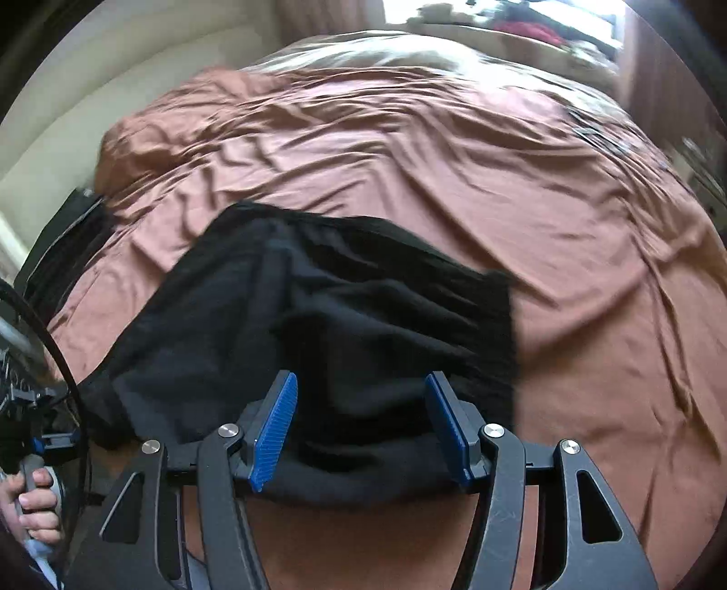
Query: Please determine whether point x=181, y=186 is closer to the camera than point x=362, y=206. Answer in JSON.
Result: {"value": false}
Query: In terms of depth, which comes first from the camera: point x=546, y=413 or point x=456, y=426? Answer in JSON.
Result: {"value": "point x=456, y=426"}
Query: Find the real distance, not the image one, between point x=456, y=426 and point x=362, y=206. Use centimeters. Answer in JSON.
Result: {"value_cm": 26.6}
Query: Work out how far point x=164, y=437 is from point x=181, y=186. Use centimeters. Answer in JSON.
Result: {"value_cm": 44.9}
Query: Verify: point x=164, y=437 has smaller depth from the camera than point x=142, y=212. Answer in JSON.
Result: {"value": true}
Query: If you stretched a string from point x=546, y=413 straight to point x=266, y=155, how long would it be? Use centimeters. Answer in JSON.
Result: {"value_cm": 49.3}
